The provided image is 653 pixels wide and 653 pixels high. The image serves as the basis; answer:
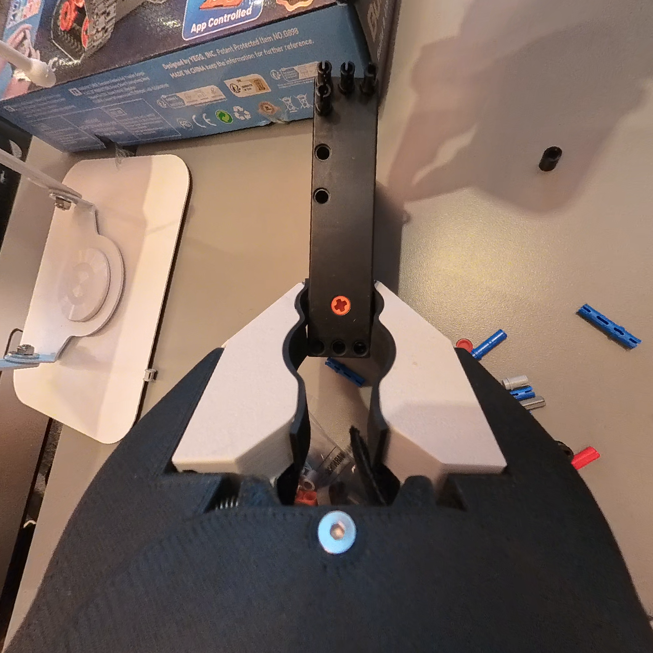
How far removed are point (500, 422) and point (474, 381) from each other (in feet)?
0.043

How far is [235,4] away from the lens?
0.152 metres

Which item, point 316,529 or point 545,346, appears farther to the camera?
point 545,346

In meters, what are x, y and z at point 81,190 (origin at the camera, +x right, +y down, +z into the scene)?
(-0.222, -0.125, 0.289)

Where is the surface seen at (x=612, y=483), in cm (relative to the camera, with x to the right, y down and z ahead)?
(11.8, 6.4, 12.2)

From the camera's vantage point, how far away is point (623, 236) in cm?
12.8

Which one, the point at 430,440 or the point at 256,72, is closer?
the point at 430,440

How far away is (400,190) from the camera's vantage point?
171 millimetres

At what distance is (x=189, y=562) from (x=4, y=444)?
0.377 meters

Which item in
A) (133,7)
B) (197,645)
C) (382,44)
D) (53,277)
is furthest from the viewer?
(53,277)

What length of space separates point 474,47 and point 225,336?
0.734 ft

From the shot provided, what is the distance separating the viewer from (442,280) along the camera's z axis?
0.515 feet

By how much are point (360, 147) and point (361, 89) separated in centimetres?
2.0

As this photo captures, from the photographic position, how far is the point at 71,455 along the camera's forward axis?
260mm

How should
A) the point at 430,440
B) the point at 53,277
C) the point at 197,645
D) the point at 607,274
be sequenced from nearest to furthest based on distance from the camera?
1. the point at 197,645
2. the point at 430,440
3. the point at 607,274
4. the point at 53,277

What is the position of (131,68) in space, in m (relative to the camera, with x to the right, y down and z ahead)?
(-0.117, -0.157, 0.187)

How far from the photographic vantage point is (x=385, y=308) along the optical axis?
0.111 m

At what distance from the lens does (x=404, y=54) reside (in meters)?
0.177

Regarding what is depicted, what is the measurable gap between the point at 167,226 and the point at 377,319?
205 millimetres

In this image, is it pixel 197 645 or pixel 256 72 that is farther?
pixel 256 72

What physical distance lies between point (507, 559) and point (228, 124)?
26.5 cm

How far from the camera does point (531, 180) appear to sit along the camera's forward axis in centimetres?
14.4

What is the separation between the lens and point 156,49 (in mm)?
174
